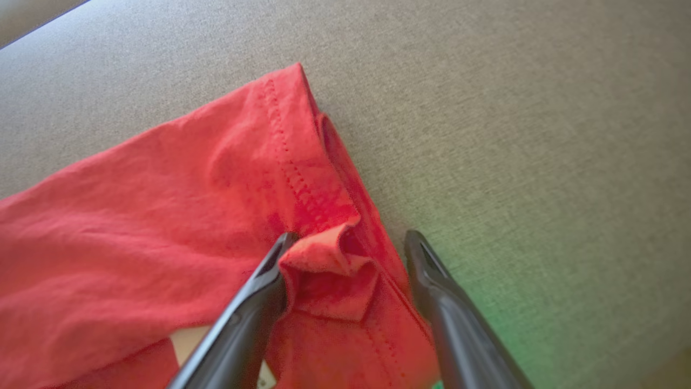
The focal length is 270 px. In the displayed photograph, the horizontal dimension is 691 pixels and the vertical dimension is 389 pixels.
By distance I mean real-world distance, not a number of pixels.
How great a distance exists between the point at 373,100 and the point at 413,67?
1.10 inches

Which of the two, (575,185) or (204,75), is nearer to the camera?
(575,185)

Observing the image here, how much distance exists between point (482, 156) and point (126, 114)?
0.195m

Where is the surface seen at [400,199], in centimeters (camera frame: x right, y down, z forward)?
(2.4, -0.7, 11.7)

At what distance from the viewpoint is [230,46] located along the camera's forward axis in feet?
0.527

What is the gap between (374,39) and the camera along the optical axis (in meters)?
0.143

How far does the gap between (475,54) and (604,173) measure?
0.262ft

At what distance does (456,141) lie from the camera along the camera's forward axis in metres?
0.122

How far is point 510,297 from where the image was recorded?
9.9 cm

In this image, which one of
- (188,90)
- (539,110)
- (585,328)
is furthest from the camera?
(188,90)

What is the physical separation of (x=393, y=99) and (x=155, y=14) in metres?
0.221

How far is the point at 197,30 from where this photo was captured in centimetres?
17.7

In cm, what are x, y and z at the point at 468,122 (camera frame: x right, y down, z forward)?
(5.7, -4.4, 12.3)

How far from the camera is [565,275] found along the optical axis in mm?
99

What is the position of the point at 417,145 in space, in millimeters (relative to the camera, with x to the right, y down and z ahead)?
(33, -33, 124)

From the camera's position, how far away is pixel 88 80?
177 mm

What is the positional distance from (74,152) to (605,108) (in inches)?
10.86

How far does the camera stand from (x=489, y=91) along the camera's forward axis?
0.126 meters

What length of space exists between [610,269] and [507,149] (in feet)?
0.199

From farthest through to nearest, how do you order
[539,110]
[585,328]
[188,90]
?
1. [188,90]
2. [539,110]
3. [585,328]

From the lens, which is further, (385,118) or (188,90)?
(188,90)

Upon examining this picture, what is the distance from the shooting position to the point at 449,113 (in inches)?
4.90

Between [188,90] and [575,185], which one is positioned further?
[188,90]
